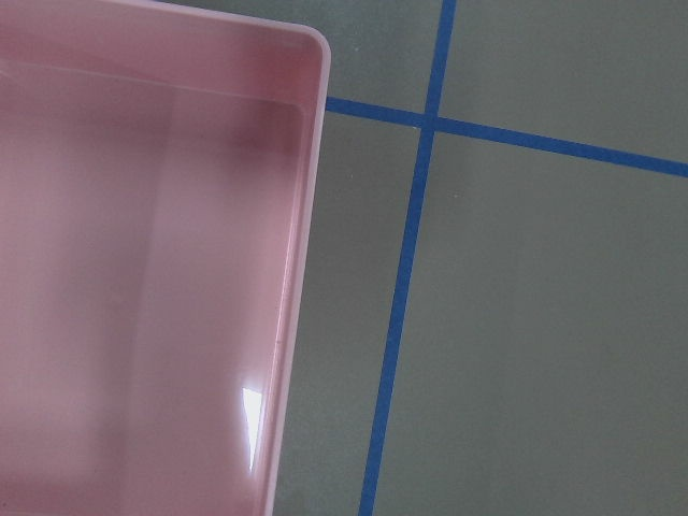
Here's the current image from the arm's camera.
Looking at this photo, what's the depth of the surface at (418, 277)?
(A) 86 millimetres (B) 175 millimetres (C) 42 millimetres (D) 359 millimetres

(D)

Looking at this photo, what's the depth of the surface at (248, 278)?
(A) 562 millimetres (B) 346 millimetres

(B)

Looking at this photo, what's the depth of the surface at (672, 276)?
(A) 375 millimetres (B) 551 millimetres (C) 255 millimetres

(A)

